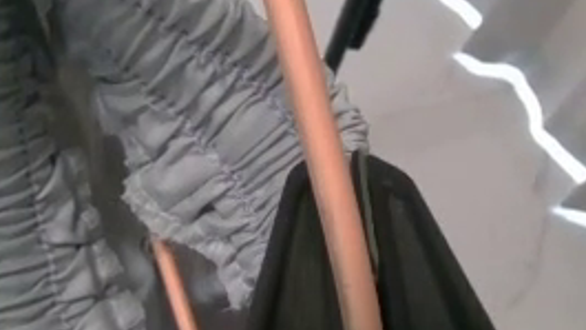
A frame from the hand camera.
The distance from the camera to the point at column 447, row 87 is 1.55 metres.
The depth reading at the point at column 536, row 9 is 1.47 metres.
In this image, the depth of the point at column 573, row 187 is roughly 1.45 metres.
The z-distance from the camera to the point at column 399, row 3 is 1.65 metres.
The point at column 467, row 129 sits 1.50 metres from the camera.
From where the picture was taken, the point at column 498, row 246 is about 1.36 metres away.
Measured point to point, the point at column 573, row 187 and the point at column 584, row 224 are 0.08 metres apart.
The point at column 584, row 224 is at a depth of 1.42 metres.
